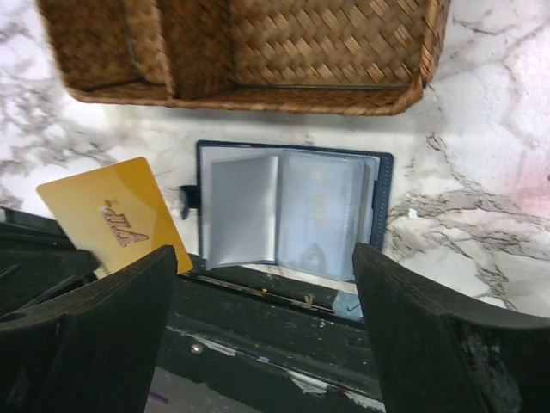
How far does the camera sit from the navy card holder at x=292, y=219?
a: 0.179 meters b: 0.267 meters
b
Work out whether pixel x=371, y=251 or the gold credit card at x=116, y=219 is the more distant one.
a: pixel x=371, y=251 b: the gold credit card at x=116, y=219
b
distance pixel x=251, y=147 and the gold credit card at x=116, y=219
a: 0.211 meters b: 0.575 meters c: 0.128 meters d: 0.348 meters
c
